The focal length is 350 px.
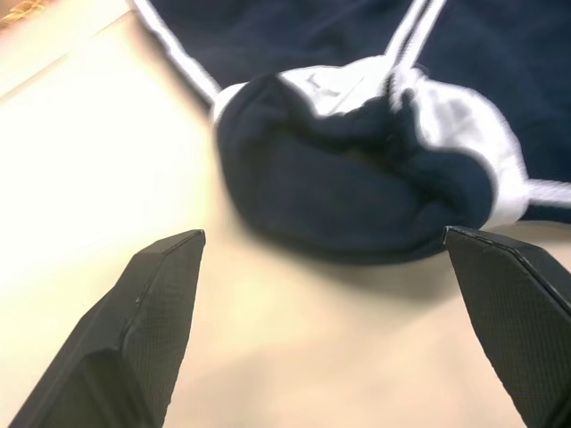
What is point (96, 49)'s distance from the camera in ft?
0.786

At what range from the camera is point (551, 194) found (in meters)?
0.146

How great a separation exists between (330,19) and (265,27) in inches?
1.58

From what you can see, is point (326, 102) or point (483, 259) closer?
point (483, 259)

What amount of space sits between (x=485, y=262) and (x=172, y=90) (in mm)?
196

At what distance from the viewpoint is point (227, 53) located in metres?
0.207

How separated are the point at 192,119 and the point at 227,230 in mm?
76

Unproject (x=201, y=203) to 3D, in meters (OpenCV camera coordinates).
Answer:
(-0.041, -0.006, 0.173)

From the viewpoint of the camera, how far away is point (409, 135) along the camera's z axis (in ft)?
0.487

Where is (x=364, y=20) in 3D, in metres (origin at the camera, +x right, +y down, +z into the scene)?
(0.047, -0.117, 0.208)

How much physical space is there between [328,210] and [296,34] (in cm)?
12.4

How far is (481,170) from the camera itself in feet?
0.441

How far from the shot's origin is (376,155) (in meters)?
0.159

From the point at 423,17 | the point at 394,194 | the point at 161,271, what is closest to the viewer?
the point at 161,271

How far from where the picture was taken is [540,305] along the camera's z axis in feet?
0.208

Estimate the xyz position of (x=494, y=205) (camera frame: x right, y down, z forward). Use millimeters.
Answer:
(82, -4, 136)

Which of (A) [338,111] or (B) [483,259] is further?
(A) [338,111]

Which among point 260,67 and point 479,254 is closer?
point 479,254

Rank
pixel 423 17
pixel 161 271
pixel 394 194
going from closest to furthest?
pixel 161 271, pixel 394 194, pixel 423 17

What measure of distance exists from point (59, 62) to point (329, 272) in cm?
23.1

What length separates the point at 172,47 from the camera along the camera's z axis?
8.51 inches

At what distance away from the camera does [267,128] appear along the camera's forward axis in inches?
6.59

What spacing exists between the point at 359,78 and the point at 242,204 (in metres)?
0.089
